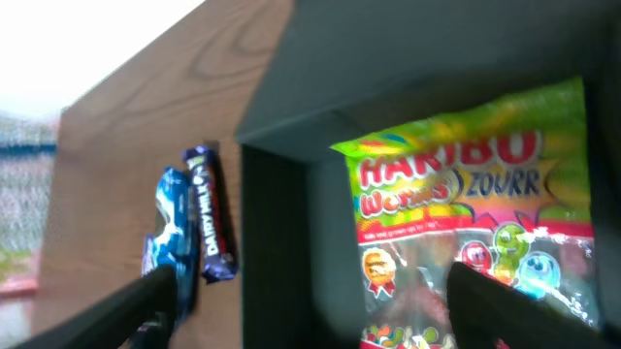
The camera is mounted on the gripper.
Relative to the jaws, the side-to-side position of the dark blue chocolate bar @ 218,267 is 0.085 m left.
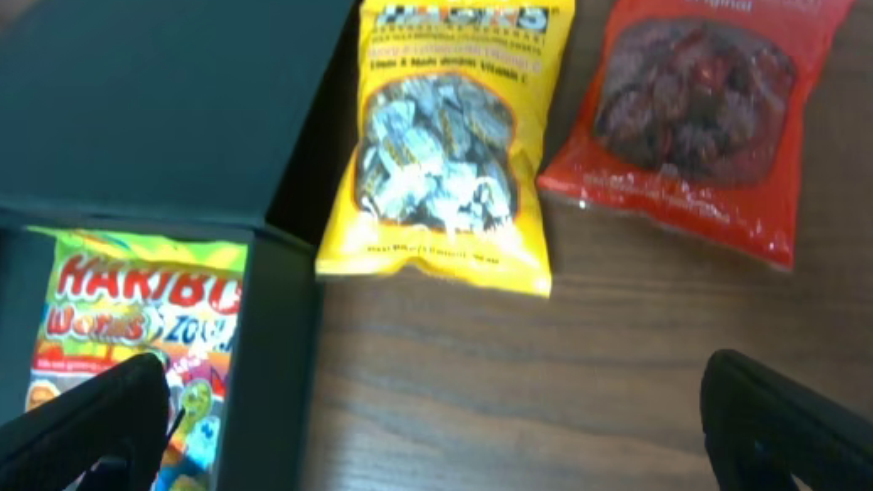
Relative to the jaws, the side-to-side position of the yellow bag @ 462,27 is 0.017 m right.
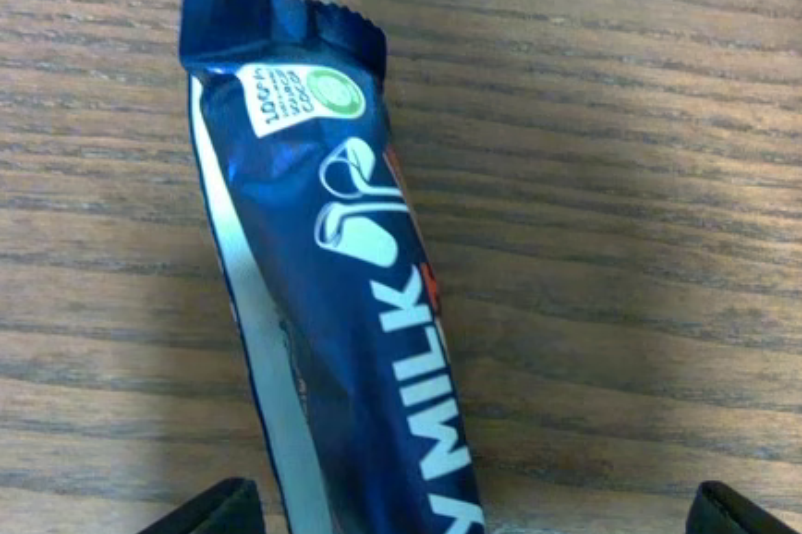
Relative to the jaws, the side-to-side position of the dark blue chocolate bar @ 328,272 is 0.020 m left.
